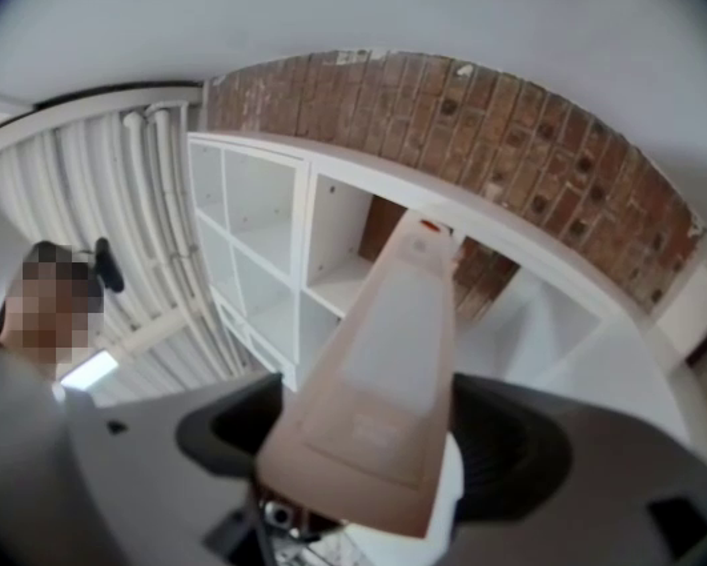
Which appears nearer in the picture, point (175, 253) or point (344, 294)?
point (344, 294)

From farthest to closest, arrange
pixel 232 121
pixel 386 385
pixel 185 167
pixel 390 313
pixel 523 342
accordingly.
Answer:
pixel 185 167
pixel 232 121
pixel 523 342
pixel 390 313
pixel 386 385

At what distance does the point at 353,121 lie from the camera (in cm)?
49.9

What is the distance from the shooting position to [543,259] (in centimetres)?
17.3

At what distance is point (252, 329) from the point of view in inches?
31.33

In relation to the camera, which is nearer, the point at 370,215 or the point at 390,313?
the point at 390,313

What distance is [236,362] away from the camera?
7.796 ft

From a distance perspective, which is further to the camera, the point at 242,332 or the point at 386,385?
the point at 242,332

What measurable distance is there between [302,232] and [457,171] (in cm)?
39.8

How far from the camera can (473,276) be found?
1.699 feet

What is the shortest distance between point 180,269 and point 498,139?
7.433ft

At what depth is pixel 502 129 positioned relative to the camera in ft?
1.048

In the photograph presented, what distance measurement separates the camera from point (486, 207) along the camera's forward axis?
0.281 m

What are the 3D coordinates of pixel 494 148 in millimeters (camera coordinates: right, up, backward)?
(323, 310, -350)

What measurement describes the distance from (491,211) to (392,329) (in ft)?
0.942

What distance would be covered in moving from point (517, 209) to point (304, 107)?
2.393 ft

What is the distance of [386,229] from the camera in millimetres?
606

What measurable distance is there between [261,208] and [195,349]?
2617mm

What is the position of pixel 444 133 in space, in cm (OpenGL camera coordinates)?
(21.9, 36.5, -39.6)

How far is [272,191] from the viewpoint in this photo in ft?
1.967

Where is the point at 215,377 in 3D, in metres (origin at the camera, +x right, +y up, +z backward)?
(-2.254, -1.539, -2.734)

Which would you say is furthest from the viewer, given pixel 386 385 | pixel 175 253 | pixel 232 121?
pixel 175 253

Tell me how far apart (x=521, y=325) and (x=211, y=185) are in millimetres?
1090
